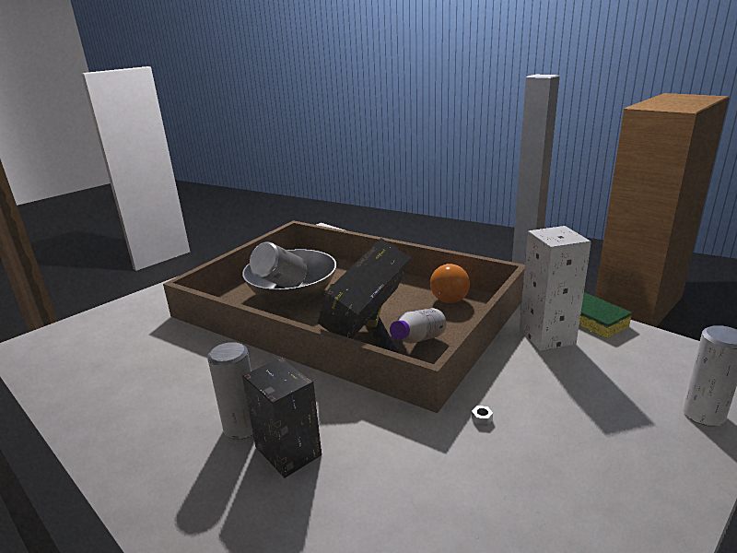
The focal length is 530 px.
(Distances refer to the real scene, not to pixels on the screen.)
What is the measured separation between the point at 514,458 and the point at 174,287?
27.47 inches

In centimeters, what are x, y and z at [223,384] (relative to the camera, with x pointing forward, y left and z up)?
(70.7, 19.3, -14.4)

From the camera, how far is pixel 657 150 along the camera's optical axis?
1.946 m

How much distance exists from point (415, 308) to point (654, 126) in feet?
4.637

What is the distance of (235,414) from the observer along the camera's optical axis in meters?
0.729

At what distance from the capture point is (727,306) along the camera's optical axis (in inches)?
94.15

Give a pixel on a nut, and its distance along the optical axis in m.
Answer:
(482, 416), 0.753 m

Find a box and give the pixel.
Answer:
[363, 289]

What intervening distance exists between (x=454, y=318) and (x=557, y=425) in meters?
0.316

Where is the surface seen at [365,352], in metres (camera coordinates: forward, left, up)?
(0.815, 0.005, -0.116)

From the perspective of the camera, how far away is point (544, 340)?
90.5cm

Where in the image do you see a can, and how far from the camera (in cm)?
[713,377], 69.8 cm

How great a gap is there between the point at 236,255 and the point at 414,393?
1.906 feet

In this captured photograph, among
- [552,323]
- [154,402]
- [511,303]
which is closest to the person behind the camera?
[154,402]

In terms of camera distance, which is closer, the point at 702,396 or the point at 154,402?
the point at 702,396

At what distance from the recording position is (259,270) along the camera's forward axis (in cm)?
106.8

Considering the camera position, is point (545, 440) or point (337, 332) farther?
point (337, 332)

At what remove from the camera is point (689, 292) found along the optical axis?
8.273ft

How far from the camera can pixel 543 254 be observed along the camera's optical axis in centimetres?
85.4

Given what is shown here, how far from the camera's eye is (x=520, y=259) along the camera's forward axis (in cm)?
229.2
